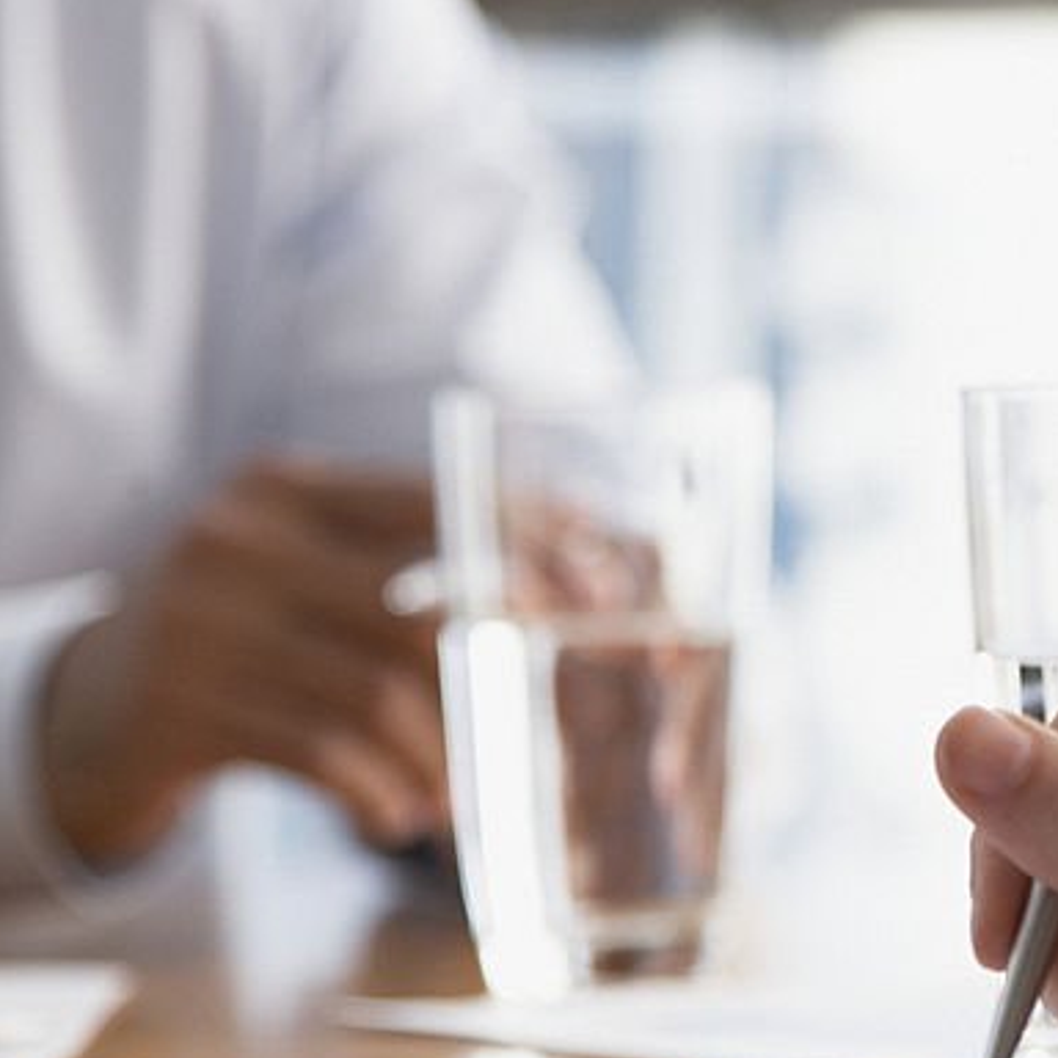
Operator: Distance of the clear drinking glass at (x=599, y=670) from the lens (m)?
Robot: 0.987 meters
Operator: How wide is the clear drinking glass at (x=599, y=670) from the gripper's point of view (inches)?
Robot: 2.6 inches
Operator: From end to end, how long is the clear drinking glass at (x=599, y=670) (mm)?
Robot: 132 millimeters
